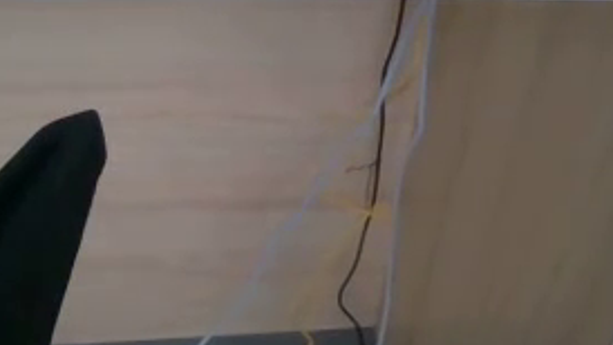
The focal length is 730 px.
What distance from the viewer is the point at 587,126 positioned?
1.537ft

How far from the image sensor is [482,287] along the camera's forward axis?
26.87 inches

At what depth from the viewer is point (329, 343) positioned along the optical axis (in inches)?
46.97

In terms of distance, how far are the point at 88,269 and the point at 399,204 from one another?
1.503 ft

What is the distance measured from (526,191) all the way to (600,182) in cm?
11.7

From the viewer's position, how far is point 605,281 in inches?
17.90

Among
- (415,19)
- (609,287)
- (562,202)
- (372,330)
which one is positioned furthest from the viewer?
(372,330)

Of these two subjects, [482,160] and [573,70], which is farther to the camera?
[482,160]

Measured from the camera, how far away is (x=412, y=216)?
0.930m

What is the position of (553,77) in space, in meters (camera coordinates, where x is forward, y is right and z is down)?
(0.516, 0.176, -0.068)

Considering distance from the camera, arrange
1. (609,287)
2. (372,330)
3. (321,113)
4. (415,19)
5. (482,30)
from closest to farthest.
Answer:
1. (609,287)
2. (482,30)
3. (415,19)
4. (321,113)
5. (372,330)

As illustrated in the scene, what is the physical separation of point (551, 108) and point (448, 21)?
0.253 m

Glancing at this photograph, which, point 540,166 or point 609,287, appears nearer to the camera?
point 609,287

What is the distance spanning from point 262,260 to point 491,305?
49.3 cm

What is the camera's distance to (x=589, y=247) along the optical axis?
473mm

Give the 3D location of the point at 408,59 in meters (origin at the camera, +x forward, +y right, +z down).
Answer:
(0.837, 0.118, -0.130)

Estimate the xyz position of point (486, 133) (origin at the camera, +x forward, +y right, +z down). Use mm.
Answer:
(653, 161, -36)

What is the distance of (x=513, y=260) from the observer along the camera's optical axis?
604 mm

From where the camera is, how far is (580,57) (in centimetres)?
47.6

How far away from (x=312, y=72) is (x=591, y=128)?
0.450 metres

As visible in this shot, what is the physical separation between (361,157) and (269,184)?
0.424ft

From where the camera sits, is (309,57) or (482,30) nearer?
(482,30)

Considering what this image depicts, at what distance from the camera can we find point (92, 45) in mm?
822
